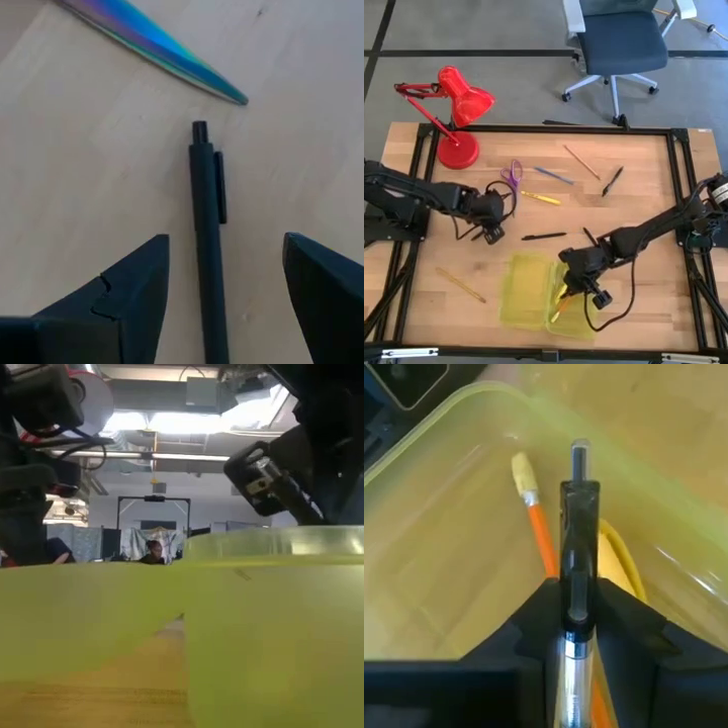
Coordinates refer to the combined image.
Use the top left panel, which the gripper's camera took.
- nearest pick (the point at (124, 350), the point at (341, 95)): point at (124, 350)
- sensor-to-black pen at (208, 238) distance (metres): 0.136
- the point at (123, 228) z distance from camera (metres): 0.140
